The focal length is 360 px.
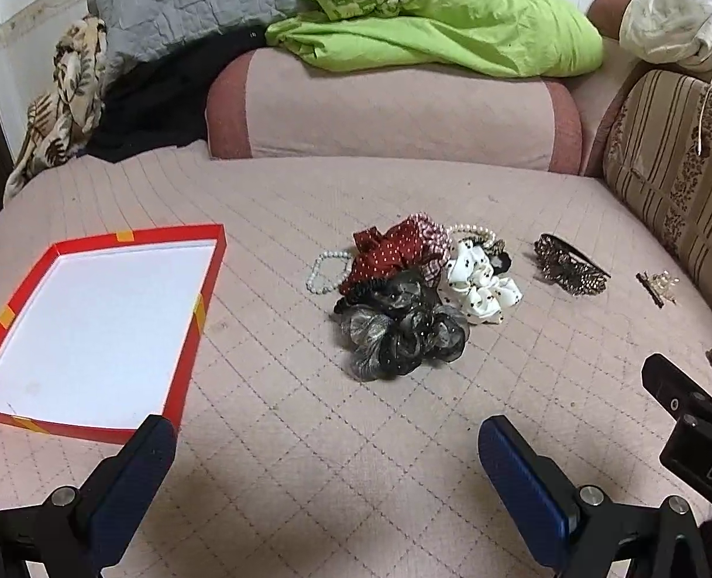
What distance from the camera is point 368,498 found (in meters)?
0.203

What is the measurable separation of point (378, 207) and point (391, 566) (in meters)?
0.413

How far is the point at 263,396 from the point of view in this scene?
0.258 meters

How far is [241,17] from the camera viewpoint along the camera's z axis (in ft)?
1.923

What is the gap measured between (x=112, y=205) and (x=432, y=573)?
63.6cm

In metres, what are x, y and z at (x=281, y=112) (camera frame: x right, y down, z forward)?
(-0.132, -0.332, 0.604)

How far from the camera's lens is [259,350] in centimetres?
29.2

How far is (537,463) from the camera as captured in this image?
78mm

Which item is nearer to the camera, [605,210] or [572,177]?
[605,210]

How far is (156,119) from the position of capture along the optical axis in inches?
24.52

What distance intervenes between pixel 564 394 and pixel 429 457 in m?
0.140

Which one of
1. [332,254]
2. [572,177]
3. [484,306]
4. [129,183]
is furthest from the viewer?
[572,177]

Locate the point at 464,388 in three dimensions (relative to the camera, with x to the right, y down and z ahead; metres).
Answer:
(0.089, 0.079, 0.274)

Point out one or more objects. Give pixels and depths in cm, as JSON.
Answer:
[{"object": "pink quilted couch seat", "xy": [331, 485], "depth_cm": 20.8}, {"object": "shallow red box lid", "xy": [199, 327], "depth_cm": 29.2}]

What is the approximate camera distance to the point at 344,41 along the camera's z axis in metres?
0.531

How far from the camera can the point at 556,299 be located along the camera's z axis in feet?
1.183

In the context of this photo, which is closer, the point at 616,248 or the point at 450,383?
the point at 450,383

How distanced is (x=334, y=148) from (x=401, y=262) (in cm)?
41.2
